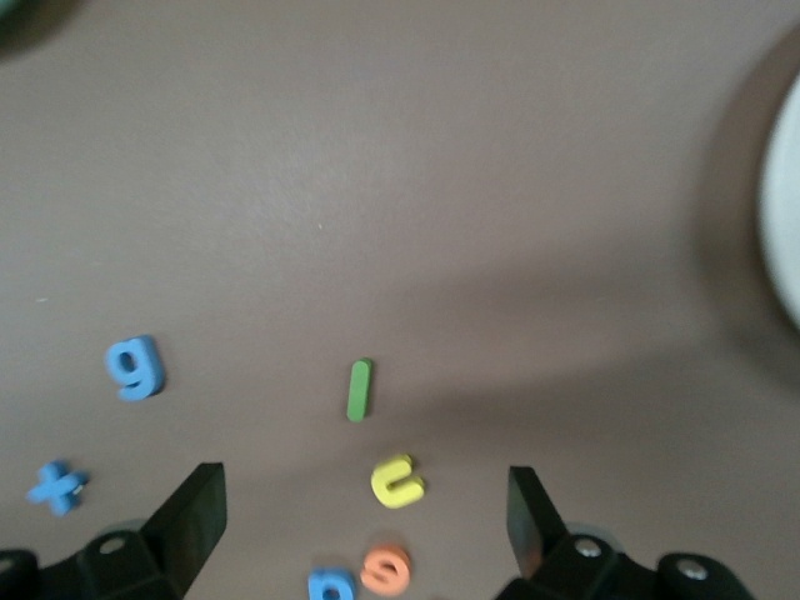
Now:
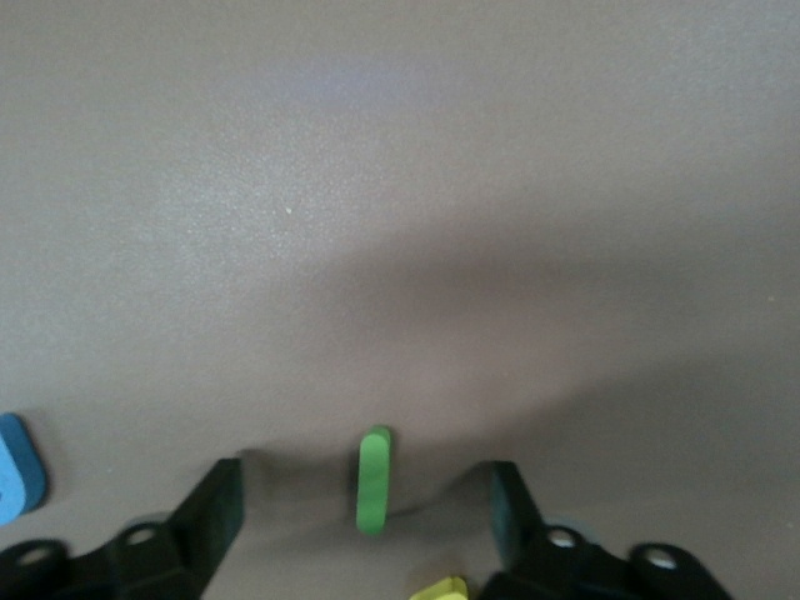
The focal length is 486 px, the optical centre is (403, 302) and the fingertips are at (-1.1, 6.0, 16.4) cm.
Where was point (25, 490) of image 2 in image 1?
[153, 380]
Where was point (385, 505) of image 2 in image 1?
[365, 404]
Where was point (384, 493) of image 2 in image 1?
[365, 397]
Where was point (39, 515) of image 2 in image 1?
[158, 398]
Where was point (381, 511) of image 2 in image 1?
[362, 407]
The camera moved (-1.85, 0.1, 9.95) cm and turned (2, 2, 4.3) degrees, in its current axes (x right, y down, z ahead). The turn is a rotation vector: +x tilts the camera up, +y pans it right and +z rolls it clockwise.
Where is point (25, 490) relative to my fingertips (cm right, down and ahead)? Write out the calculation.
In image 1: (153, 380)
Lens distortion: small
With the camera's turn undone = (153, 380) rotated by (-2, -2, -4.3) degrees = (137, 419)
Shift in x = 137 - 25 = 112 px
Pixels from centre = 137 - 403 = -266 px
Depth = (focal length * move right - pixels from centre * move ahead) / shift = (486 * (-1.85) - (-266) * 9.95) / 112 = (-899.1 - (-2646.7)) / 112 = 1747.6 / 112 = 15.6 cm
Right of the camera ~ -12.3 cm
Down from the camera ~ 6.1 cm
Offset = (right, down, depth) - fingertips = (-12.3, 6.1, 15.6) - (-1.1, 6.0, 16.4) = (-11.2, 0.1, -0.8) cm
Would the fingertips close on that exact spot? no
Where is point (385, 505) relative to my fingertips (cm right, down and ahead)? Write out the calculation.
In image 1: (365, 404)
Lens distortion: small
With the camera's turn undone = (365, 404) rotated by (-2, -2, -4.3) degrees = (356, 425)
Shift in y = 425 - 505 = -80 px
Pixels from centre = 425 - 302 = 123 px
Depth = (focal length * move down - pixels from centre * move ahead) / shift = (486 * 0.1 - 123 * 9.95) / (-80) = (48.6 - 1223.85) / (-80) = -1175.25 / (-80) = 14.7 cm
Right of the camera = (x - centre x) * depth / focal length = (385 - 403) * 14.7 / 486 = -0.5 cm
Down from the camera = (y - centre y) * depth / focal length = (505 - 302) * 14.7 / 486 = 6.1 cm
Offset = (right, down, depth) - fingertips = (-0.5, 6.1, 14.7) - (-1.1, 6.0, 16.4) = (0.6, 0.1, -1.7) cm
Would the fingertips close on that exact spot? yes
